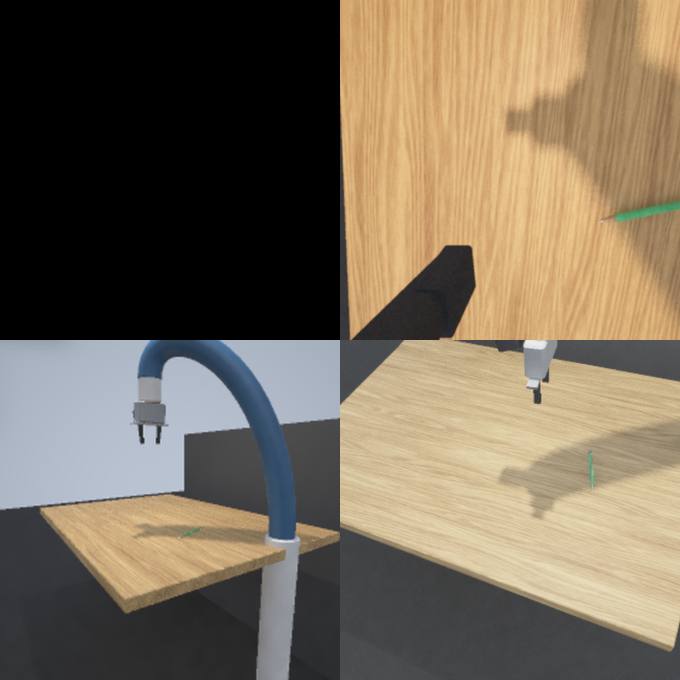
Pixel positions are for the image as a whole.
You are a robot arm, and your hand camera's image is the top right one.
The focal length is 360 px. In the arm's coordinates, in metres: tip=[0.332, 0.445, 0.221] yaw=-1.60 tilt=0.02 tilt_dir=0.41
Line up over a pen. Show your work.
Pen: at (666, 207)
Going straight down, the gripper lands at: (580, 120)
Error right in the image ≈ 0.084 m
Error up in the image ≈ -0.088 m
Image right, in the arm's axes = (cos(yaw), sin(yaw)) = (cos(-1.60), sin(-1.60)) = (-0.029, -1.000)
Image up, in the arm's axes = (-sin(yaw), cos(yaw)) = (1.000, -0.029)
Move = error right * image right + error up * image up = 0.084 * (-0.029, -1.000) + (-0.088) * (1.000, -0.029) = (-0.090, -0.081) m
New position = tip + move = (0.332, 0.445) + (-0.090, -0.081) = (0.242, 0.364) m
Length of the move = sqrt((-0.090)^2 + (-0.081)^2) = 0.121 m
Lined up already (within 0.02 m)? 0.121 >= 0.02, so no
